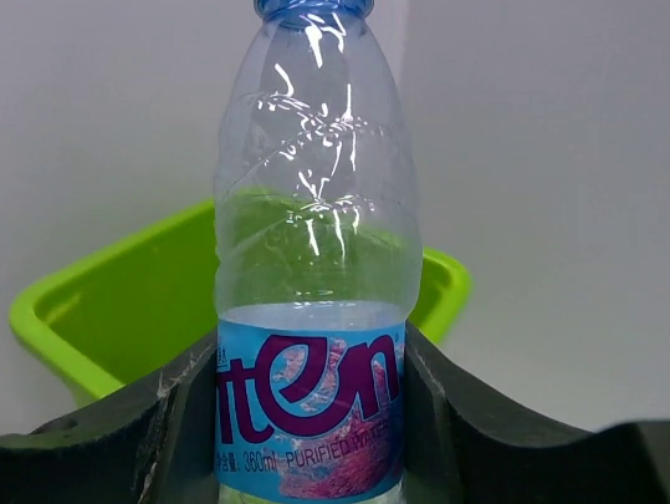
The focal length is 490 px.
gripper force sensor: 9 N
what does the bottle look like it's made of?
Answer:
It looks like thin clear plastic.
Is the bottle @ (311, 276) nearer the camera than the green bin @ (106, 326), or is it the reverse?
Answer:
bottle
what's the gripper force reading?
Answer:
9 N
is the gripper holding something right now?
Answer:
Yes, it has an object held between its two fingers.
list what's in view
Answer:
water bottle, green bin, black gripper fingers
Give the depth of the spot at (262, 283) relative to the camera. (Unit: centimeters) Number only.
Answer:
11.7
